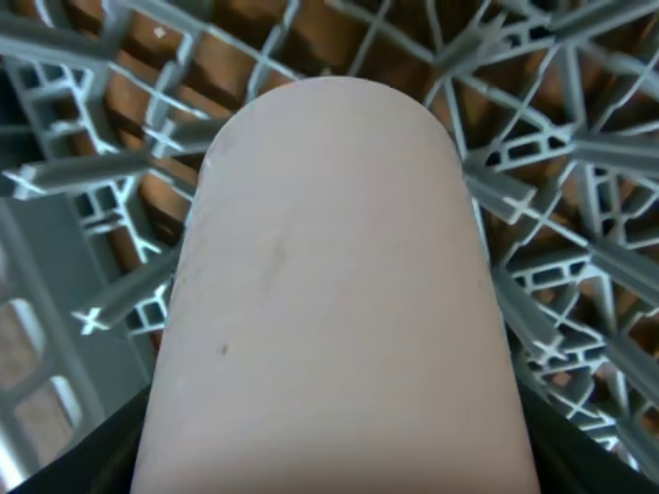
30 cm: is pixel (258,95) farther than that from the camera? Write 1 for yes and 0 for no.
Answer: 0
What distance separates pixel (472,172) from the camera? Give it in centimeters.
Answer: approx. 19.6 cm
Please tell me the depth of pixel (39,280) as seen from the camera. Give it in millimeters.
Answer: approx. 207 mm
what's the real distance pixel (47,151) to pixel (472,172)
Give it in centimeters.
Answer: approx. 21.0 cm
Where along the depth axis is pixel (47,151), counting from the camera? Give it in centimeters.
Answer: approx. 22.8 cm
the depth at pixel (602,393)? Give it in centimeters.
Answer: approx. 24.0 cm
